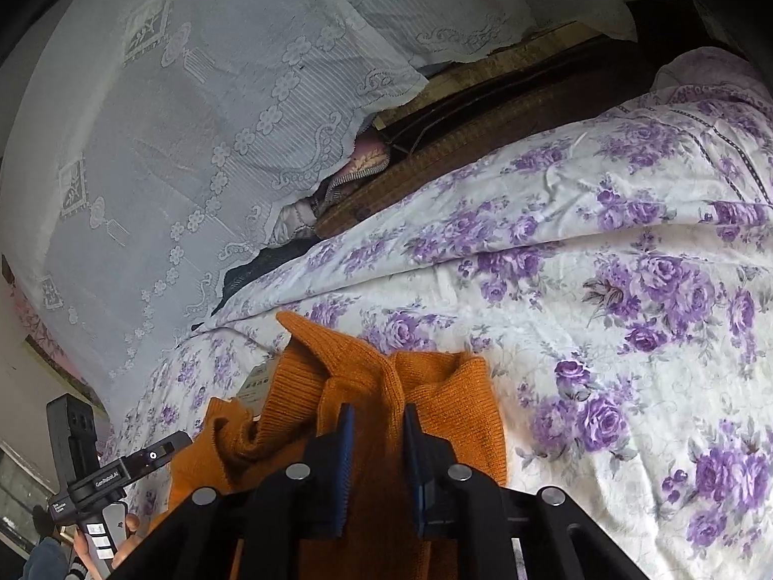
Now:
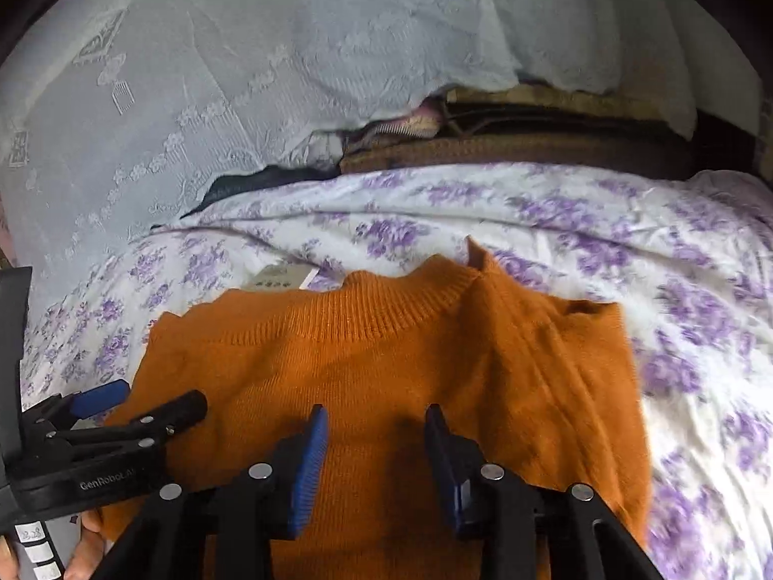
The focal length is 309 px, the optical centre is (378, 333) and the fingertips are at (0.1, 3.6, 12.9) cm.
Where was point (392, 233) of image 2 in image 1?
[322, 318]
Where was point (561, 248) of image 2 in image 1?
[462, 280]
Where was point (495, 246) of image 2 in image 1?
[395, 306]
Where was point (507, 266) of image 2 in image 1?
[398, 330]
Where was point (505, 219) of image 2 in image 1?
[405, 269]
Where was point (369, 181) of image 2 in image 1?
[311, 262]
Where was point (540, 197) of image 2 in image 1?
[443, 223]
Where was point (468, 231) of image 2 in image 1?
[380, 293]
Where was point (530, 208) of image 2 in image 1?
[422, 249]
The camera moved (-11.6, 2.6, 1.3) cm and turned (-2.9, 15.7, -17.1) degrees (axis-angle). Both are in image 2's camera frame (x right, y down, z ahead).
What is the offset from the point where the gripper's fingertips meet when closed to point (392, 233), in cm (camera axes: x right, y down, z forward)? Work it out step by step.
Same point in image 1: (322, 318)
Lens distortion: small
With the camera's turn undone = (322, 318) rotated by (2.9, -15.7, 17.1) degrees = (239, 270)
Shift in x = 239 - 392 = -153 px
Pixels from centre = 239 - 378 = -139 px
Depth = (focal length * move right - pixels from centre * move ahead) / shift = (309 * (-11.6) - (-139) * 1.3) / (-153) = (-3584.4 - (-180.7)) / (-153) = -3403.7 / (-153) = 22.2 cm
Right of the camera ~ 1.0 cm
Down from the camera ~ -7.5 cm
Offset = (right, down, depth) - fingertips = (1.0, -7.5, 22.2) - (0.1, 3.6, 12.9) = (0.9, -11.1, 9.3) cm
Between the fingers? no
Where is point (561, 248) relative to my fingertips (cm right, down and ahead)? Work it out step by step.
Same point in image 1: (462, 280)
Lens distortion: too large to triangulate
Depth ~ 17.8 cm
Right of the camera ~ 12.4 cm
Down from the camera ~ -5.8 cm
Offset = (right, down, depth) - fingertips = (12.4, -5.8, 17.8) - (0.1, 3.6, 12.9) = (12.3, -9.4, 4.9) cm
Between the fingers? no
